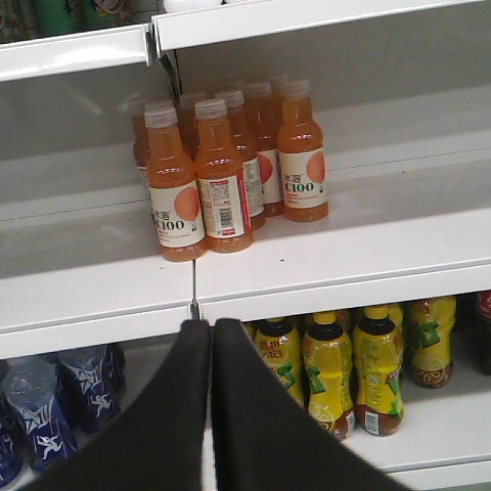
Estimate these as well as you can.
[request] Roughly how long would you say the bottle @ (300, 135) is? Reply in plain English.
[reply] The actual length of the bottle @ (300, 135) is close to 0.194 m.
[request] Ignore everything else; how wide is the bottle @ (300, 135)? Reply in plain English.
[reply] To grasp the bottle @ (300, 135), the gripper must open about 0.057 m.
